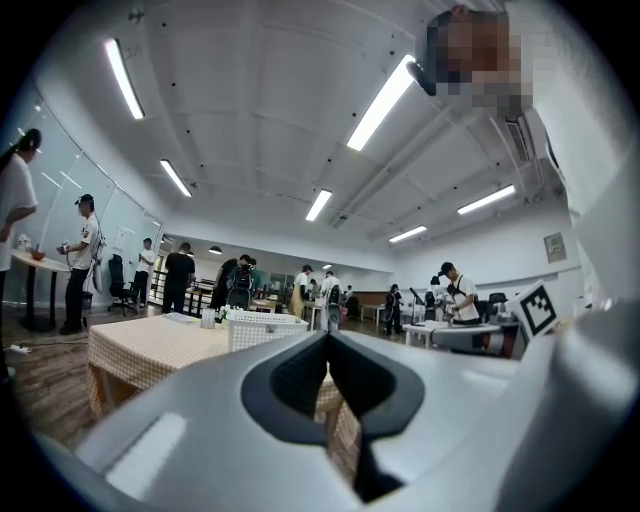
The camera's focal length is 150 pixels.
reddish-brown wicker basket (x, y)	Not in view.
